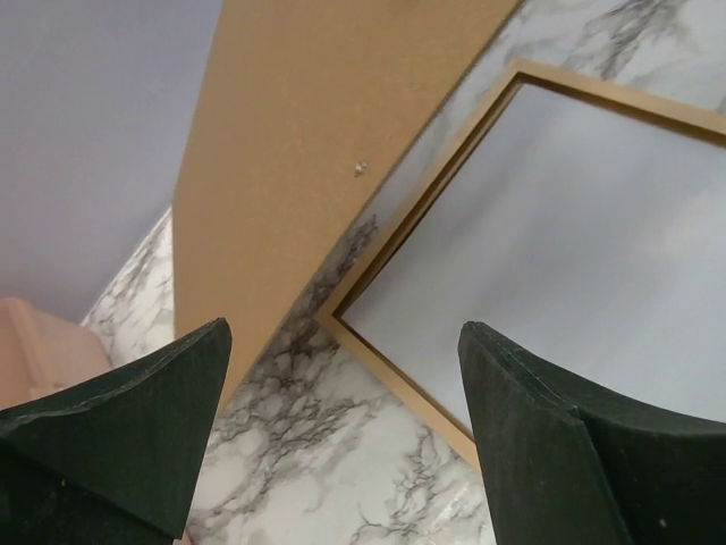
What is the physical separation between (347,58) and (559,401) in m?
0.155

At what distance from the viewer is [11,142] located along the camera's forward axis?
486mm

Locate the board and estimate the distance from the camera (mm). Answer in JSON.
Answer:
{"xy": [306, 148], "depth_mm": 204}

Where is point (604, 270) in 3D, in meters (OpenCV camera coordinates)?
(0.195, -0.006, 0.361)

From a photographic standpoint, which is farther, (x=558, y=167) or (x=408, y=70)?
(x=558, y=167)

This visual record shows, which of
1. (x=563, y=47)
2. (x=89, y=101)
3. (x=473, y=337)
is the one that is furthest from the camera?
(x=89, y=101)

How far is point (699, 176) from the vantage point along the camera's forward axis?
13.87 inches

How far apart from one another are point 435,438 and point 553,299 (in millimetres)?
154

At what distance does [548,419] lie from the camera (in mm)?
78

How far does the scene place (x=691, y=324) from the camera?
32.2 centimetres

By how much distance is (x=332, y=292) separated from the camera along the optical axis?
44.8 centimetres

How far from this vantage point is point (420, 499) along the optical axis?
364 mm

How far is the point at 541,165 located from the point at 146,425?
0.410 metres

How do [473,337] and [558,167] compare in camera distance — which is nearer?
[473,337]

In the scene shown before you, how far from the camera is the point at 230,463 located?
45.5 cm

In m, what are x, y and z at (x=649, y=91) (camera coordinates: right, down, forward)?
(0.254, -0.167, 0.394)

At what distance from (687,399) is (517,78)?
326mm

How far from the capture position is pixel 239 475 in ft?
1.465
